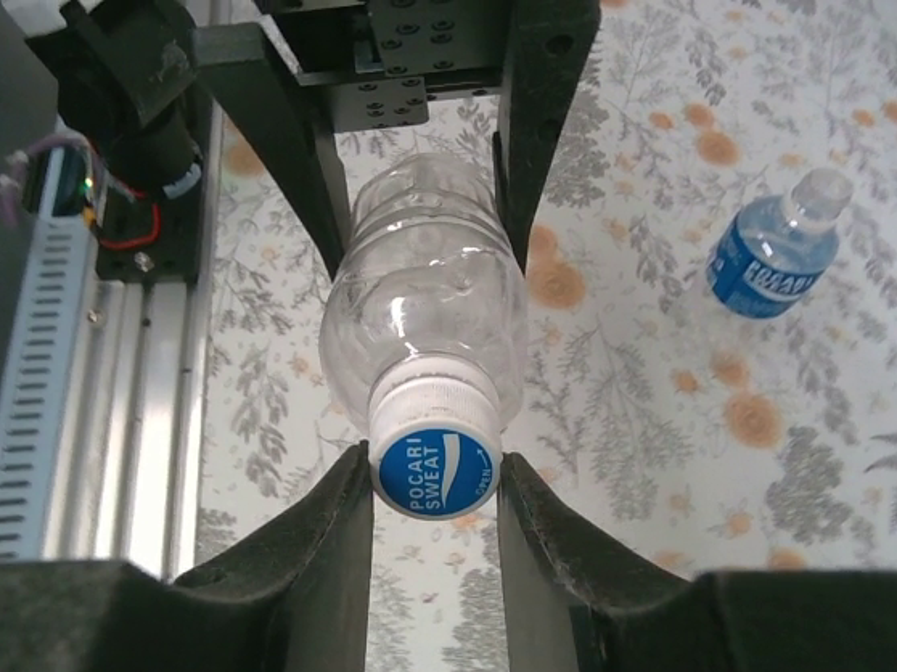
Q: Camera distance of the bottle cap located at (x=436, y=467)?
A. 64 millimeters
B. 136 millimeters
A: B. 136 millimeters
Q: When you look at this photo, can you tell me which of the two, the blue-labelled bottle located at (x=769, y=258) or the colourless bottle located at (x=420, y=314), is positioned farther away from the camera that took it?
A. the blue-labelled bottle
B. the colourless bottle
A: A. the blue-labelled bottle
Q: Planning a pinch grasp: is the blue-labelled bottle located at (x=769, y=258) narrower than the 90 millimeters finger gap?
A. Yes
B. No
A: A. Yes
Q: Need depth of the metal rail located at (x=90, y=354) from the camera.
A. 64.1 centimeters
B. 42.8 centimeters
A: B. 42.8 centimeters
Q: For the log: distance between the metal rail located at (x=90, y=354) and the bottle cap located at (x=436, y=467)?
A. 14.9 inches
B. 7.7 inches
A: A. 14.9 inches
